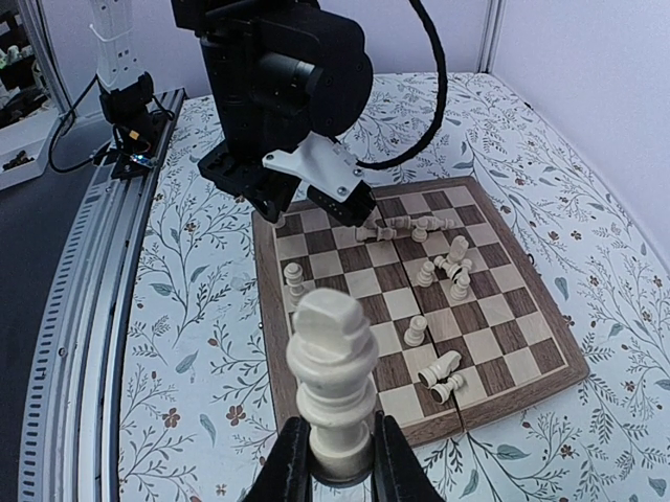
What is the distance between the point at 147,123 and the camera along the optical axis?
52.0 cm

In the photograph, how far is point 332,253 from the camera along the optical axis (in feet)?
1.188

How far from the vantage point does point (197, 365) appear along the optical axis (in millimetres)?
312

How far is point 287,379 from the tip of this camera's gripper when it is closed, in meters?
0.200

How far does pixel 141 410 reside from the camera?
280 millimetres

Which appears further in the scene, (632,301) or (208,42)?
(632,301)

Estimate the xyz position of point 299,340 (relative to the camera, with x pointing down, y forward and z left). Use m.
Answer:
(0.016, 0.060, 0.006)

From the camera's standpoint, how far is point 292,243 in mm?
373

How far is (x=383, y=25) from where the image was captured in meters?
0.679

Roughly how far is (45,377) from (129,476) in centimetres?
16.0

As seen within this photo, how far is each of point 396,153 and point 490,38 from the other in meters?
0.505

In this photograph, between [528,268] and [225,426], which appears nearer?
[225,426]

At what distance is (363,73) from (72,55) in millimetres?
761

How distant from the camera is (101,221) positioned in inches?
17.26

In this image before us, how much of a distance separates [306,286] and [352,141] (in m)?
0.284

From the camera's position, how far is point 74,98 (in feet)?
2.065

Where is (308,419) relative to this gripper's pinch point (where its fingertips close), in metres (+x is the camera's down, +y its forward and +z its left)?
(-0.018, -0.028, 0.007)

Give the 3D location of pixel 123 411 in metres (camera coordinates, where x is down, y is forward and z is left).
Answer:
(0.157, 0.276, 0.205)

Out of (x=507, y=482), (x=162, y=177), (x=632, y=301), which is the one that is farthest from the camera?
(x=162, y=177)

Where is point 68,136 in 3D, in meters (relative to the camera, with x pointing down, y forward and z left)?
(-0.252, 0.618, 0.600)

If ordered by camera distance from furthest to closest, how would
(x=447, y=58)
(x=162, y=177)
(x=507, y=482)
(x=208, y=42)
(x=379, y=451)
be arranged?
(x=447, y=58) > (x=162, y=177) > (x=507, y=482) > (x=208, y=42) > (x=379, y=451)

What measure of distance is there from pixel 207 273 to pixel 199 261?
22 mm

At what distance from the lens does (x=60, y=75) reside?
57.5cm

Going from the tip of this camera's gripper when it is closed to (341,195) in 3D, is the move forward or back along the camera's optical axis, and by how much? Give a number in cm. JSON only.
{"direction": "forward", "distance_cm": 17.7}

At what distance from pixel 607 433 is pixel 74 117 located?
43.36 inches

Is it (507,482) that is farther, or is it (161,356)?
(161,356)

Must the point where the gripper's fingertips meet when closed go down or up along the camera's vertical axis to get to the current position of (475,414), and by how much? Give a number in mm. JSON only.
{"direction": "down", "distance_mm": 82}
